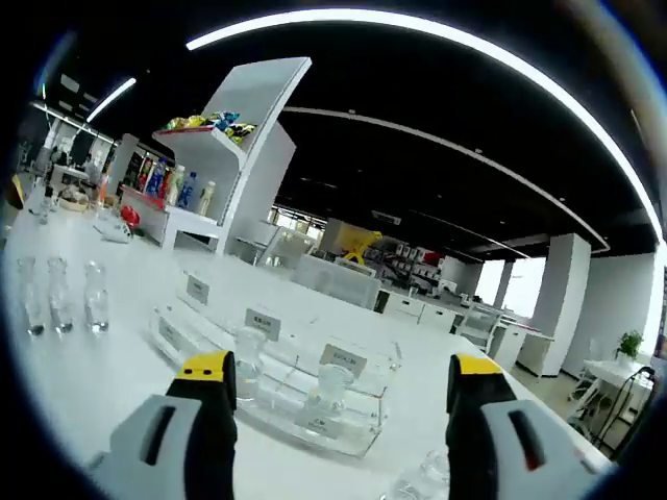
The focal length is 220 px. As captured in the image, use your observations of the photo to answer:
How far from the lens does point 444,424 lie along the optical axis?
0.247 m

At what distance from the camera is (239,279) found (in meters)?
0.749

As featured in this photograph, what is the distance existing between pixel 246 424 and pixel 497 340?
2.938 meters

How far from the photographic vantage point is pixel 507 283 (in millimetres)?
4116

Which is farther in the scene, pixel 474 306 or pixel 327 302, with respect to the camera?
pixel 474 306

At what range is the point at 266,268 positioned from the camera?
1462 millimetres

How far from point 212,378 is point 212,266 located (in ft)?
2.762

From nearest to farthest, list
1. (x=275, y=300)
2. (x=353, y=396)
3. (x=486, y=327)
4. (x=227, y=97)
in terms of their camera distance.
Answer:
1. (x=353, y=396)
2. (x=275, y=300)
3. (x=227, y=97)
4. (x=486, y=327)

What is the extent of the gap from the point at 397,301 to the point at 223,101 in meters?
2.427

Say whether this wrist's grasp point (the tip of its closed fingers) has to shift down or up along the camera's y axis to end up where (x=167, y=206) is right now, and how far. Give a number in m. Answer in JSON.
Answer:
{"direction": "up", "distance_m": 0.229}

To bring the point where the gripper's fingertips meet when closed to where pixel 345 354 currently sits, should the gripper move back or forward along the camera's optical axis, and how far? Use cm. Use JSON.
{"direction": "forward", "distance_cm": 10.2}

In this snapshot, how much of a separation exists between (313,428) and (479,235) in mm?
5543

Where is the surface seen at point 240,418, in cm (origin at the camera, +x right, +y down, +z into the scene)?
(-11.6, 19.0, 17.6)

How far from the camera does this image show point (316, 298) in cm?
91.9

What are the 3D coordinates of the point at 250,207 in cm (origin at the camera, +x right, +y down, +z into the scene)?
(-137.7, -64.8, 305.5)

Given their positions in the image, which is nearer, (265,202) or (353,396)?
(353,396)

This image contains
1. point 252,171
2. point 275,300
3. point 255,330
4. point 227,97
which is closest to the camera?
point 255,330

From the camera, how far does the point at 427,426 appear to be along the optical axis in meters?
0.242

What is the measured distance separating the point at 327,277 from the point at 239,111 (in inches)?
45.21

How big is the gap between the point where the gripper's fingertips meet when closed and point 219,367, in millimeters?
83

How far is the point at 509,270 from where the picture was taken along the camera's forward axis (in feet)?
13.726

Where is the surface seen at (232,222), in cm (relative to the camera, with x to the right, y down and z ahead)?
(-151.1, -39.5, 275.5)

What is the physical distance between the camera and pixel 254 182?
116.75 inches

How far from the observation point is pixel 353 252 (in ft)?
8.901

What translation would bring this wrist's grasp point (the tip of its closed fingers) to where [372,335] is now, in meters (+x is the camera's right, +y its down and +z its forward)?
(0.082, 0.210, 0.521)

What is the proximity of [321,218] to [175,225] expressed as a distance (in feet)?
14.836

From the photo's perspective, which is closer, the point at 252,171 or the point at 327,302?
the point at 327,302
